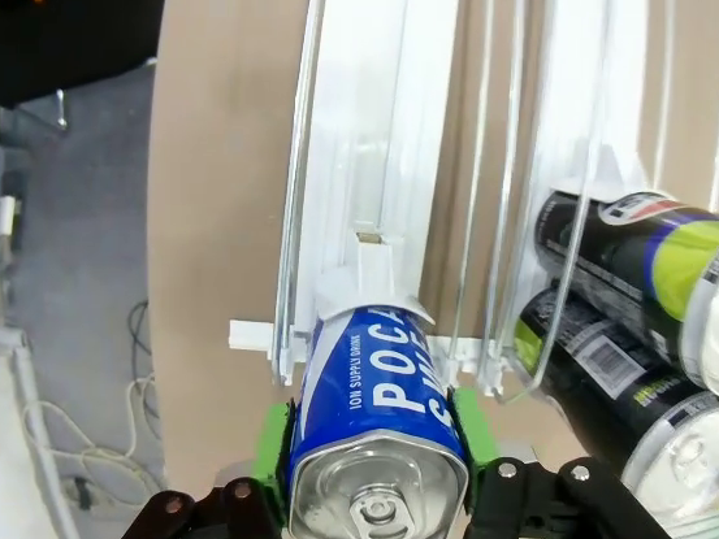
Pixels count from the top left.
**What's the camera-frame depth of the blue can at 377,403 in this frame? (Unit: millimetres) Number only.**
115

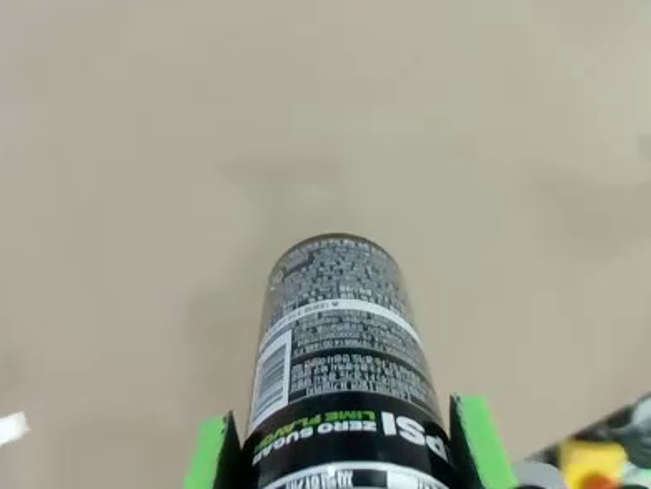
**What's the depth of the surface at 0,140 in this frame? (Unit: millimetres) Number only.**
412

